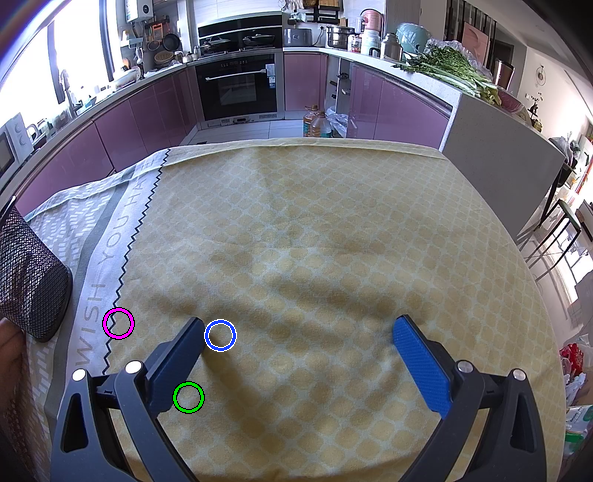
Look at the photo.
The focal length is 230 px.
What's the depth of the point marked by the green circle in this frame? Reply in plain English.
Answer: 85 mm from the camera.
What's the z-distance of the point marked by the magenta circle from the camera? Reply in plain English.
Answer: 107 mm, roughly.
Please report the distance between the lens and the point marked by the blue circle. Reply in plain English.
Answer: Somewhere near 106 mm.
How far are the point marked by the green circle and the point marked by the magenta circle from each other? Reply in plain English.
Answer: Looks like 70 mm.
